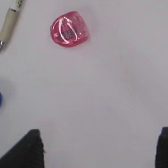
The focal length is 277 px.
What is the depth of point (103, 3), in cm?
33.1
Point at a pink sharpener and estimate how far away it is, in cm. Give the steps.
Position in the image: (69, 29)
Opposite edges: (51, 38), (85, 23)
Size in pixels = √((85 − 51)² + (38 − 23)²) = 37 px
True size ≈ 4.3 cm
Depth = focal length × true size / size in pixels = 277 × 4.3 / 37 = 32.2 cm
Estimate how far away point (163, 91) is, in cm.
32.9
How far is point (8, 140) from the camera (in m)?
0.34
